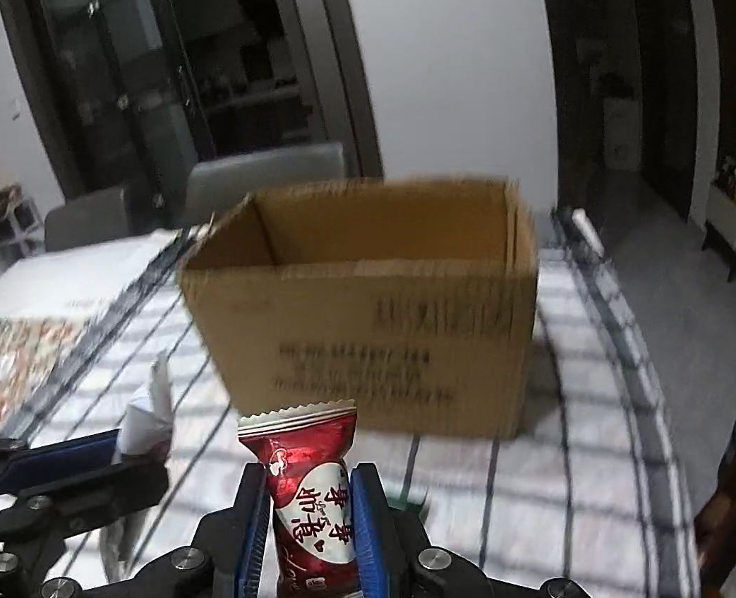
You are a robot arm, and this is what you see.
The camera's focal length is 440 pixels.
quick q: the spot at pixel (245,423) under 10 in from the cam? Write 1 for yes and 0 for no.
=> 1
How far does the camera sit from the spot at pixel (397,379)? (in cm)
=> 28.3 cm
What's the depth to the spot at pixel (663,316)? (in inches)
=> 58.2 in
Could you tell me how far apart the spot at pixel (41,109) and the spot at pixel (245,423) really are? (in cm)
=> 226.0 cm
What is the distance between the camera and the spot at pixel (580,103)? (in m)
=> 2.872 m
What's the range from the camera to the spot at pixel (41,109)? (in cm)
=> 150.9 cm
